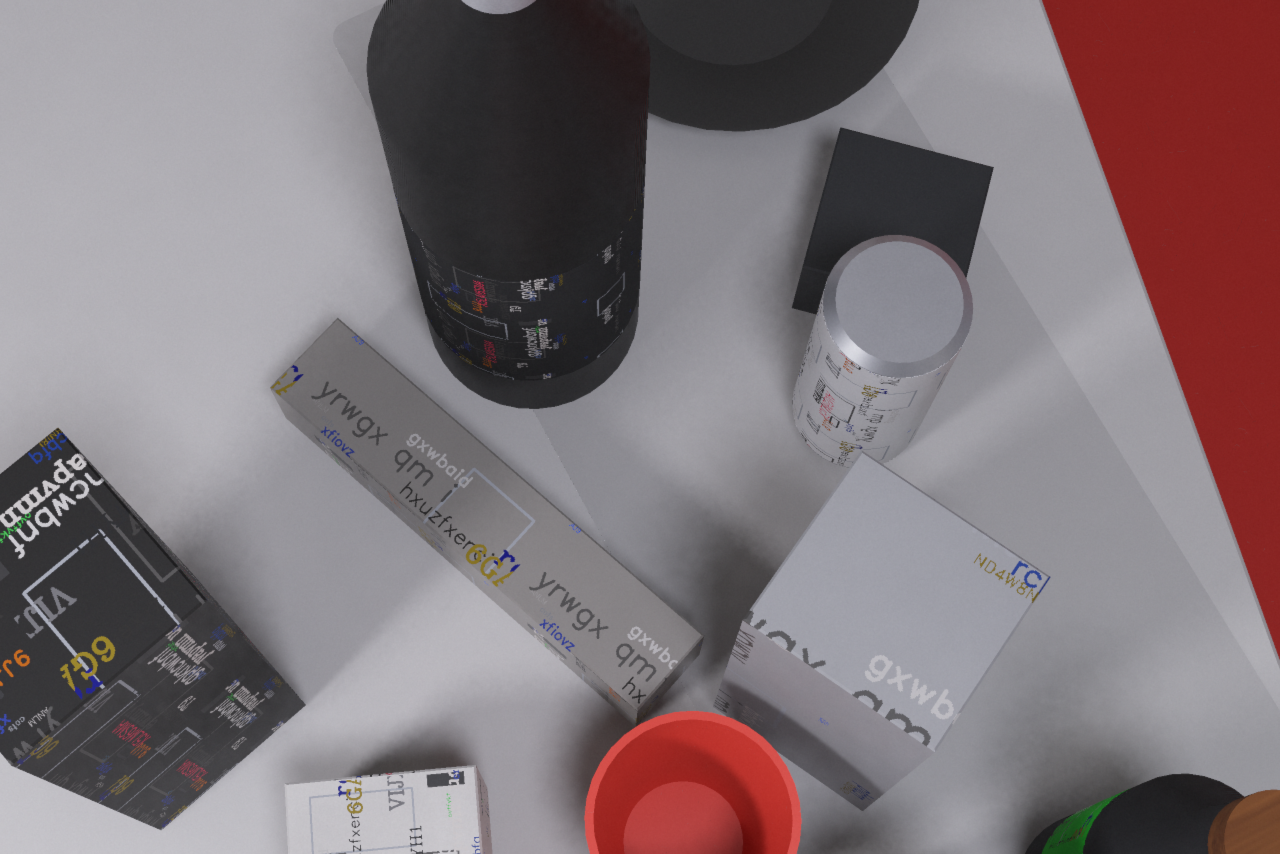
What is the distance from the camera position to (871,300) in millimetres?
738

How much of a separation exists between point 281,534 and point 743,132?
0.847 ft

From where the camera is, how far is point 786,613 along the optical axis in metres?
0.65

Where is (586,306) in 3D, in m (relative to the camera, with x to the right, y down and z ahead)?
(-0.019, -0.044, 0.761)

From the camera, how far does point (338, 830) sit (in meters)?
0.74

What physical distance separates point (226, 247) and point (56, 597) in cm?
28.9

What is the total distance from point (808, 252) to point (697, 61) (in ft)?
0.40

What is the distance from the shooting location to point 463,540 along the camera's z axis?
2.637 ft

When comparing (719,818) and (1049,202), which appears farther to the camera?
(1049,202)

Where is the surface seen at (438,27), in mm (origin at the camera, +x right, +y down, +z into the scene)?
(-58, -115, 608)

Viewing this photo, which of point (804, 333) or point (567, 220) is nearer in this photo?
point (567, 220)

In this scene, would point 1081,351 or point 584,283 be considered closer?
point 584,283

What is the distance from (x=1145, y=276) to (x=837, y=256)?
87.7cm

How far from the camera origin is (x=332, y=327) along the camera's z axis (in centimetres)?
82.6

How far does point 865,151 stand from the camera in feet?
2.77

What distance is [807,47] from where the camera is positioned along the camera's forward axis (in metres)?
0.90

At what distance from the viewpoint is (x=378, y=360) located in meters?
0.82

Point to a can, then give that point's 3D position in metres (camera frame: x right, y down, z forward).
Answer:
[880,348], at (0.084, -0.027, 0.734)
